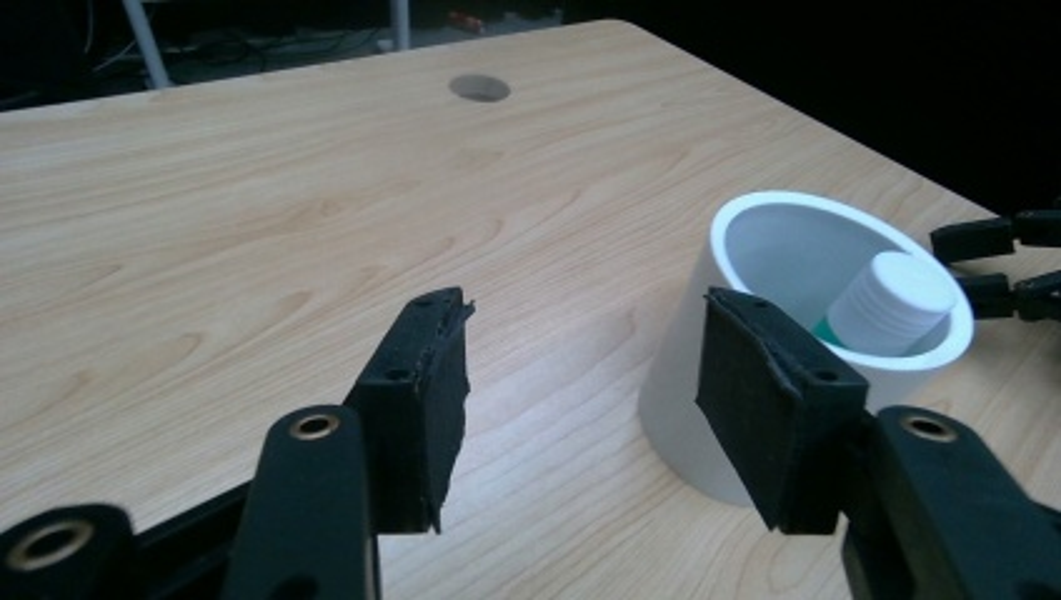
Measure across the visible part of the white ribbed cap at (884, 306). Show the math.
Real size ≈ 2.5 cm
Edges: (856, 278), (918, 339)
Size in pixels = √((918 - 856)² + (339 - 278)²) = 87 px
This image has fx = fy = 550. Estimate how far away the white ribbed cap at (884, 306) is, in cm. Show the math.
Distance from the camera = focal length · real size / size in pixels = 550 · 2.5 / 87 = 15.8 cm
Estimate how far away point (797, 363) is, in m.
0.07
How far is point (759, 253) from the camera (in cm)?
22.0
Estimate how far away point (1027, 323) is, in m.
0.33
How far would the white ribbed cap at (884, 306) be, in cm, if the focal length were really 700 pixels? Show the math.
Distance from the camera = focal length · real size / size in pixels = 700 · 2.5 / 87 = 20.1 cm
